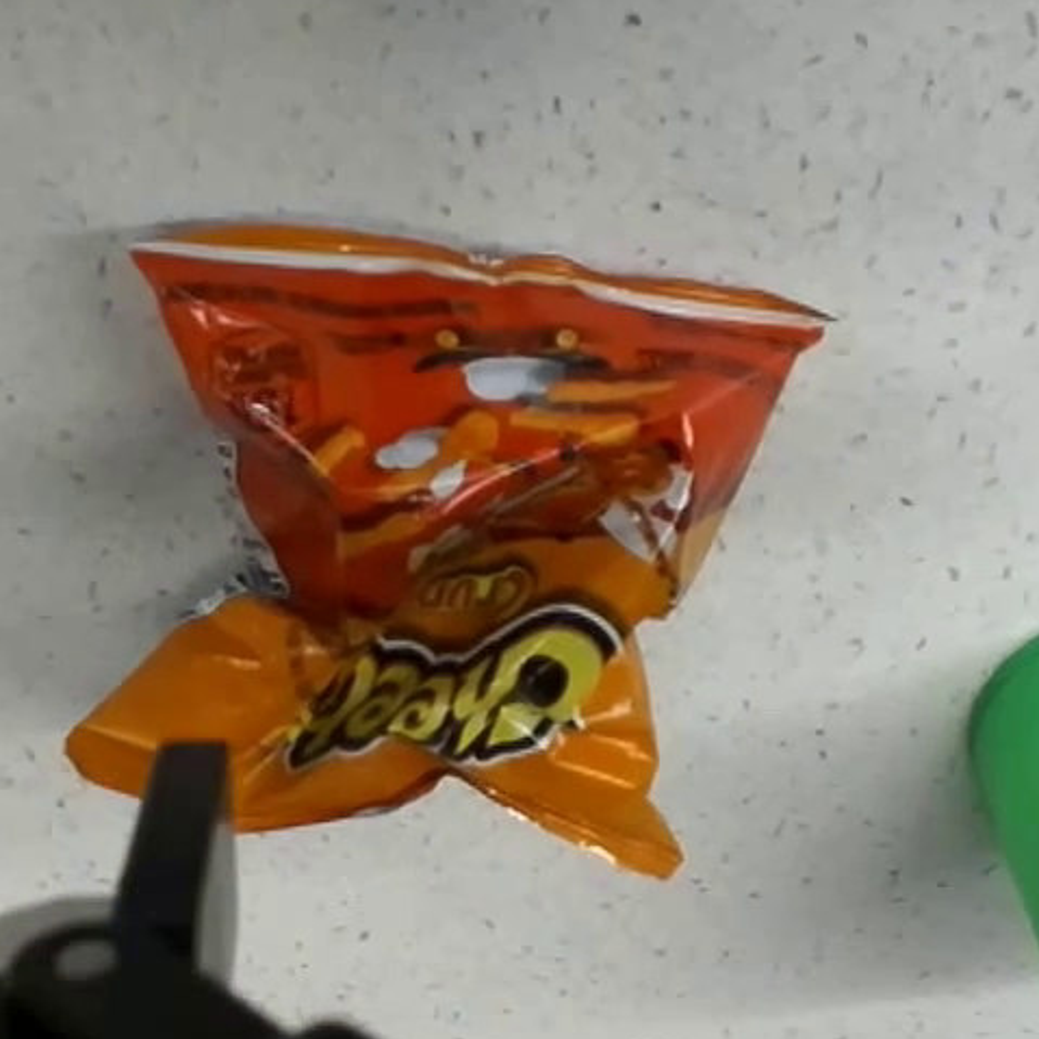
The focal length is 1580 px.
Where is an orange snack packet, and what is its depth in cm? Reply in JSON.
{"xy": [486, 413], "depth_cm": 24.7}
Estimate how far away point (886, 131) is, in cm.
26.5
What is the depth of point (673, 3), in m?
0.250
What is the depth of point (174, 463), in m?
0.296
